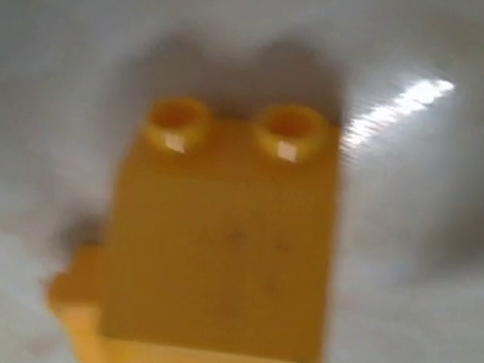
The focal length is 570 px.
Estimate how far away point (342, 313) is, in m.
0.115
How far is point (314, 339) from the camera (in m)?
0.073
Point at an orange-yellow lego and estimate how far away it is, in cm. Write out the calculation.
Location: (221, 261)
Edge pixels: (102, 240), (331, 260)
Size in pixels = √((331 − 102)² + (260 − 240)²) = 230 px
Actual size ≈ 3.2 cm
Depth = focal length × actual size / size in pixels = 570 × 3.2 / 230 = 7.9 cm
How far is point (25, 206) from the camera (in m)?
0.110
